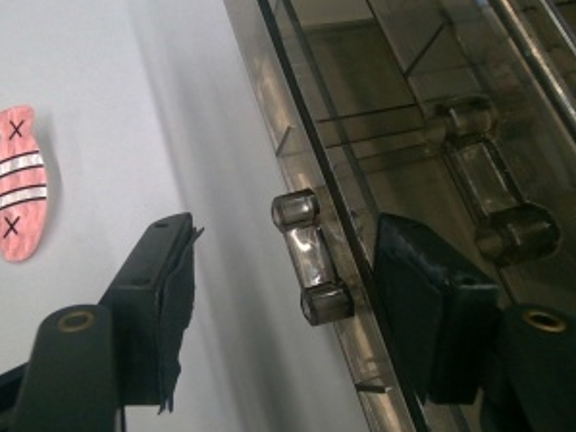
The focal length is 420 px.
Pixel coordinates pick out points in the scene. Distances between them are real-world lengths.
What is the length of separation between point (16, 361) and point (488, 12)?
0.531 ft

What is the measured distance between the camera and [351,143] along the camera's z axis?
0.14 meters

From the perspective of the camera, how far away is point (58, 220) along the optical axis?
0.487 ft

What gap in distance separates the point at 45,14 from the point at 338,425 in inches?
8.17

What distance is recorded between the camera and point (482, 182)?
8.9cm

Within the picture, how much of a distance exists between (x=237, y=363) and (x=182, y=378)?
20 millimetres

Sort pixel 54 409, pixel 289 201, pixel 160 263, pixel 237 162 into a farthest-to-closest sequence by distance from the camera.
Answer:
pixel 237 162
pixel 289 201
pixel 160 263
pixel 54 409

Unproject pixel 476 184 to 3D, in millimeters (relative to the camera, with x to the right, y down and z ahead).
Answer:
(38, -6, 89)

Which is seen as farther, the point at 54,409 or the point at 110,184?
the point at 110,184

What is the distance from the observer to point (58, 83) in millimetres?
167

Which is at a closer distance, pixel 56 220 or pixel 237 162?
pixel 56 220

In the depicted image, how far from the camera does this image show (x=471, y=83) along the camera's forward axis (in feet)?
0.30

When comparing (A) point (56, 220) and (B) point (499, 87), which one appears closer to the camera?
(B) point (499, 87)

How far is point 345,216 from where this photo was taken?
0.11 metres

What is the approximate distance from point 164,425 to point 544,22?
0.479ft

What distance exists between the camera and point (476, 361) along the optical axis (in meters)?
0.07

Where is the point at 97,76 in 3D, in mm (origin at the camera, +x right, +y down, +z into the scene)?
(-82, -60, 172)

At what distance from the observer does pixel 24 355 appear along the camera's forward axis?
13.1cm

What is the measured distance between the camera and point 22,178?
14.3cm

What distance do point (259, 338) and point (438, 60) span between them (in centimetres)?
10.5

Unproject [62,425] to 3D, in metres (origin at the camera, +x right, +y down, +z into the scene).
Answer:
(-0.026, 0.024, 0.046)

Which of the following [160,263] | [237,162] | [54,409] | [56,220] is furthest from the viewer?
[237,162]
